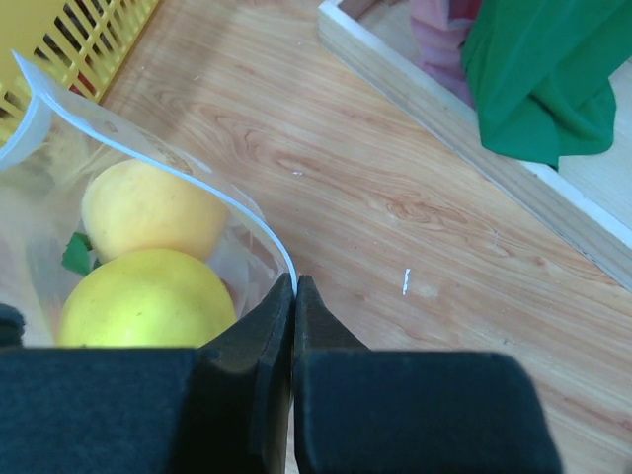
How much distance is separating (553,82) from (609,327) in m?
0.24

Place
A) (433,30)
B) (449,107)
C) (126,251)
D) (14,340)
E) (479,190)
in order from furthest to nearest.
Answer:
(479,190) → (449,107) → (433,30) → (126,251) → (14,340)

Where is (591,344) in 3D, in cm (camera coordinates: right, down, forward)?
(26.4, 10.4, 36.1)

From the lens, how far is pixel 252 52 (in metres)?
0.44

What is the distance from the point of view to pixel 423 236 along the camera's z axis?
38.8 centimetres

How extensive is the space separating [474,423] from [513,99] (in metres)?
0.33

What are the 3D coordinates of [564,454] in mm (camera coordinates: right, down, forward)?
(223, 196, 338)

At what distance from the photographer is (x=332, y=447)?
0.03 meters

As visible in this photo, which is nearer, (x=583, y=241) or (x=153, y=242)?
(x=153, y=242)

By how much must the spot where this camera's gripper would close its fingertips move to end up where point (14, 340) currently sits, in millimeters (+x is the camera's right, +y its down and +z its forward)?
(-97, 17, -17)

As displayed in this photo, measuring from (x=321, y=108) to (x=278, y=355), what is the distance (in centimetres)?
38.7

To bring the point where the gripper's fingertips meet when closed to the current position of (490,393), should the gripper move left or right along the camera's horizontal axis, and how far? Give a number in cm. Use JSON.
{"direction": "right", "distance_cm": 2.1}

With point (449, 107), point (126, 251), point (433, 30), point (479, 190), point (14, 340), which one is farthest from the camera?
point (479, 190)

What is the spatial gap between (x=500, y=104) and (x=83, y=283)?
30.4 centimetres

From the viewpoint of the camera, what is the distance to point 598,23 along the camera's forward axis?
298 mm

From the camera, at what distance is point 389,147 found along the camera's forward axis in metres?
0.41

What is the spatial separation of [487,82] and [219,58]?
30.2 cm

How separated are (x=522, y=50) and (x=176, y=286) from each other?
25.3 cm

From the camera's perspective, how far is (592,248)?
364mm

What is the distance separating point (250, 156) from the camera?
411mm

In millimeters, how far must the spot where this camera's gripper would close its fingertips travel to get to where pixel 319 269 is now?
231

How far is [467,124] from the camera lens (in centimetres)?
36.3

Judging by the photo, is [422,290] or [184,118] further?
[184,118]

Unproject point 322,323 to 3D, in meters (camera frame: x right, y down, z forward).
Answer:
(0.002, 0.022, 0.095)

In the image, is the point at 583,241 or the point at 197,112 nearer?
the point at 583,241

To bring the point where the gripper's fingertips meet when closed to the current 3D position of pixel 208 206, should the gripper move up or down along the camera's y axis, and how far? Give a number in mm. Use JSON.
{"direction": "up", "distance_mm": 35}

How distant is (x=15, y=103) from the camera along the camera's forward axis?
1.071 ft
